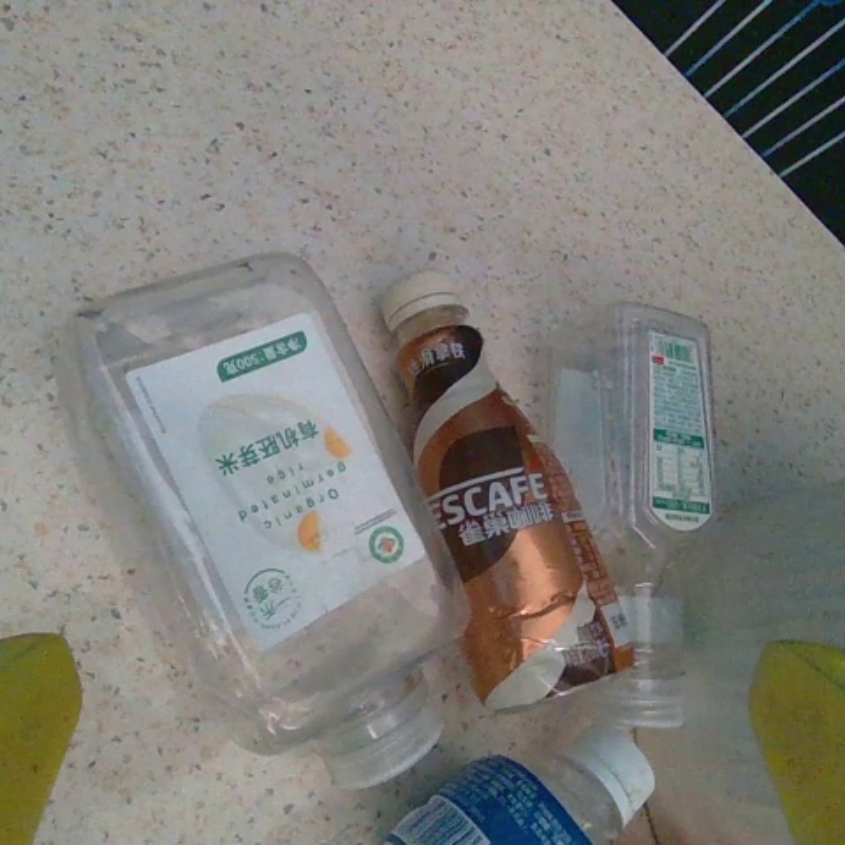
**To withdraw sideways from the crushed brown coffee bottle at [497, 537], should the gripper move to the left or to the right?
A) left
B) right**
A) left

**Image-space vertical direction needed to move the blue-labelled bottle at [518, 810] onto the white-and-green label: up or down?
A) up
B) down**
A) up

**quick one: gripper goes right, does it move toward the white-and-green label?
A) No
B) Yes**
A) No

**Against the blue-labelled bottle at [518, 810], is the crushed brown coffee bottle at [497, 537] down or up in the picture?
A) down
B) up**
B) up

**The blue-labelled bottle at [518, 810] right or left of gripper?
A) left
B) right**
B) right

